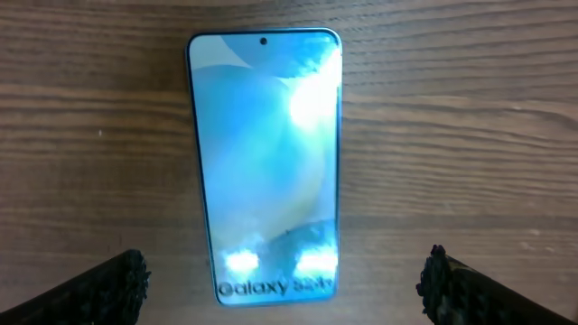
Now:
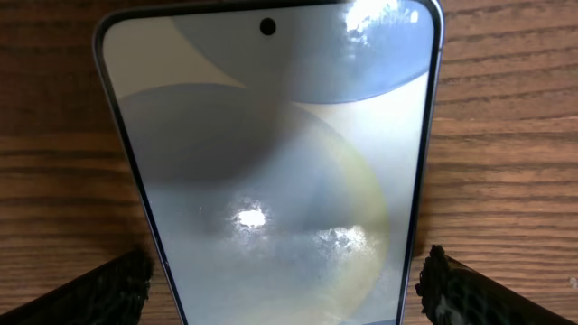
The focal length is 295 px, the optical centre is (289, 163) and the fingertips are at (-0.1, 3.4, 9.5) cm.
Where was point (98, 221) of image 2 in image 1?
[165, 145]
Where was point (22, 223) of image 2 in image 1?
[121, 144]
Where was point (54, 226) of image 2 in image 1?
[139, 146]
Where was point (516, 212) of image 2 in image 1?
[401, 153]
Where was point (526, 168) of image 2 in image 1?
[401, 124]
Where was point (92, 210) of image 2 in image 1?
[163, 137]
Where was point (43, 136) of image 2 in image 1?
[146, 93]
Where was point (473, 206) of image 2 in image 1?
[376, 147]
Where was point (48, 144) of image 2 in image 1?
[148, 97]
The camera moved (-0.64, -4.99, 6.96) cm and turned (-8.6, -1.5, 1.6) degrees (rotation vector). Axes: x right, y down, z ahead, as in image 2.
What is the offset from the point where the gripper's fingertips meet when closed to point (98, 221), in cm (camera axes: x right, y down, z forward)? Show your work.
In image 1: (165, 145)
Lens distortion: small
Corrected for the turn = (165, 145) rotated by (8.6, 1.5, -1.6) degrees = (171, 104)
Shift in y = 104 - 221 = -117 px
Pixels from centre = 104 - 163 = -59 px
Depth = (focal length * move down - pixels from centre * move ahead) / shift = (295 * (-4.99) - (-59) * 6.96) / (-117) = (-1472.05 - (-410.64)) / (-117) = -1061.41 / (-117) = 9.1 cm
Right of the camera = (x - centre x) * depth / focal length = (98 - 289) * 9.1 / 295 = -5.9 cm
Down from the camera = (y - centre y) * depth / focal length = (221 - 163) * 9.1 / 295 = 1.8 cm
From the fingertips = (right, down, depth) - fingertips = (-5.9, 1.8, 9.1) - (-0.1, 3.4, 9.5) = (-5.8, -1.6, -0.4) cm
Between the fingers? no
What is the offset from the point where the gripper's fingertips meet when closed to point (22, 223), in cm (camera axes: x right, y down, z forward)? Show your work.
In image 1: (121, 144)
Lens distortion: small
Corrected for the turn = (121, 144) rotated by (8.6, 1.5, -1.6) degrees = (127, 104)
Shift in y = 104 - 223 = -119 px
Pixels from centre = 104 - 163 = -59 px
Depth = (focal length * move down - pixels from centre * move ahead) / shift = (295 * (-4.99) - (-59) * 6.96) / (-119) = (-1472.05 - (-410.64)) / (-119) = -1061.41 / (-119) = 8.9 cm
Right of the camera = (x - centre x) * depth / focal length = (22 - 289) * 8.9 / 295 = -8.1 cm
Down from the camera = (y - centre y) * depth / focal length = (223 - 163) * 8.9 / 295 = 1.8 cm
From the fingertips = (right, down, depth) - fingertips = (-8.1, 1.8, 8.9) - (-0.1, 3.4, 9.5) = (-8.0, -1.6, -0.6) cm
Between the fingers? no
